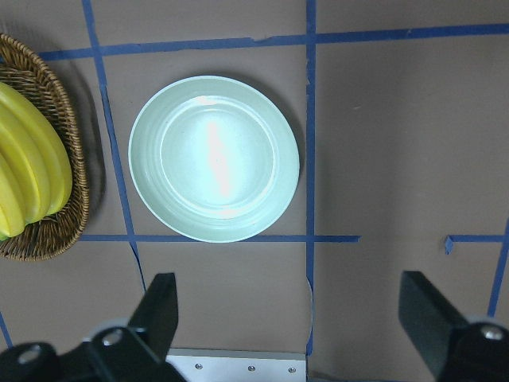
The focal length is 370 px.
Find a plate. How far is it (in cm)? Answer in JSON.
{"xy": [215, 154], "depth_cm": 43.7}
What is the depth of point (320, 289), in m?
0.501
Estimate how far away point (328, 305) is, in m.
0.509
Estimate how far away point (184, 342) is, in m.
0.557
